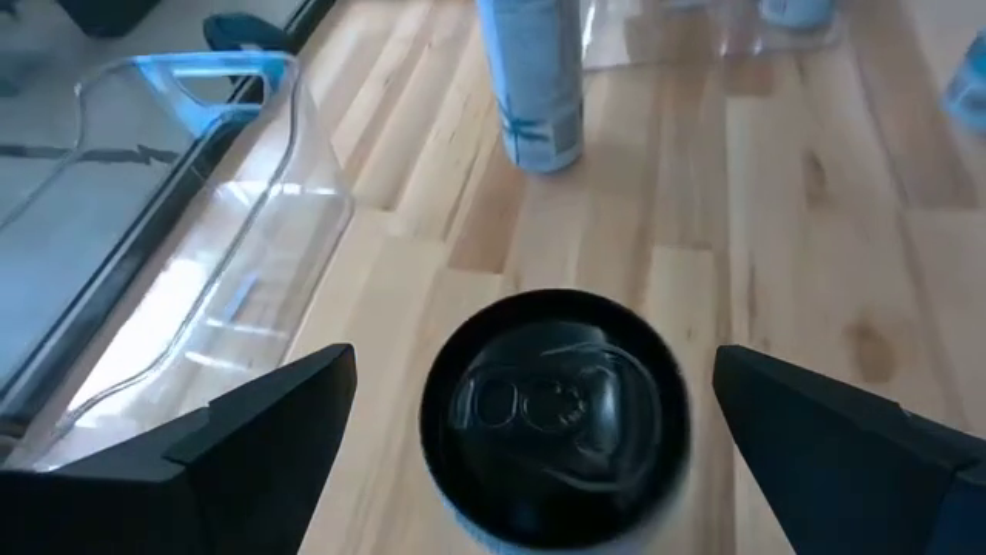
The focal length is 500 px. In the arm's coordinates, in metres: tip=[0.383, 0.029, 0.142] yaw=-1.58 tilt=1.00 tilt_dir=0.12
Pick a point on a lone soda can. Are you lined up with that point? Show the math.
Lone soda can: pixel (556, 404)
Spot straight below the gripper: (542, 368)
Error right in the picture ≈ 0.003 m
Error up in the picture ≈ -0.010 m
Picture right, in the arm's axes = (cos(yaw), sin(yaw)) = (cos(-1.58), sin(-1.58)) = (-0.009, -1.000)
Picture up, in the arm's axes = (-sin(yaw), cos(yaw)) = (1.000, -0.009)
Move = error right · picture right + error up · picture up = 0.003 · (-0.009, -1.000) + (-0.010) · (1.000, -0.009) = (-0.010, -0.003) m
New position = tip + move = (0.383, 0.029) + (-0.010, -0.003) = (0.373, 0.026) m
Distance to move = √((-0.010)² + (-0.003)²) = 0.010 m
Lined up (within 0.02 m)? 0.010 < 0.02, so yes
